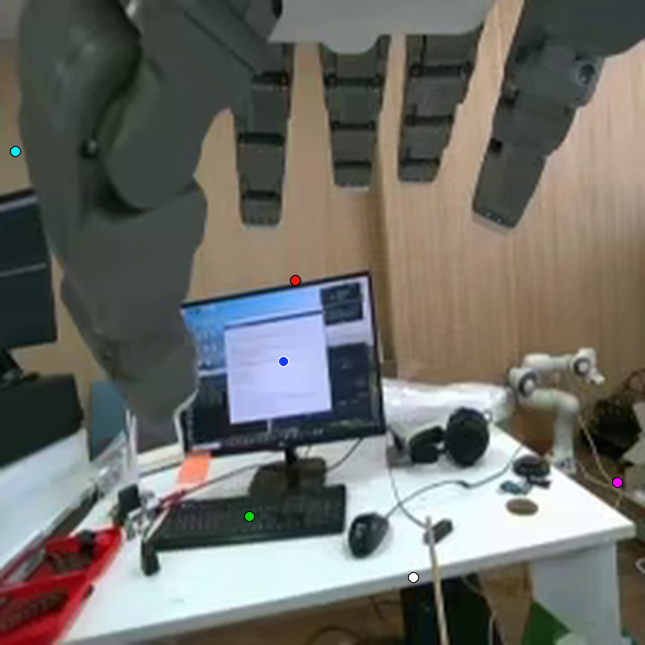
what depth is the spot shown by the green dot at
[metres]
0.87 meters

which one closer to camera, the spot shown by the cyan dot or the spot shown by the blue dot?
the spot shown by the blue dot

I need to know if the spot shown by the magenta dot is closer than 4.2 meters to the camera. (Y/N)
Y

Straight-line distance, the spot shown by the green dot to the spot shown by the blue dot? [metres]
0.30 meters

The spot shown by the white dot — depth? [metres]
0.67 meters

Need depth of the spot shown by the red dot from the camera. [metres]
2.62 meters

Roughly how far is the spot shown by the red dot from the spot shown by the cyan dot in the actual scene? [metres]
1.88 meters

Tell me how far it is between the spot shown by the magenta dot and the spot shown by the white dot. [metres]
2.34 meters

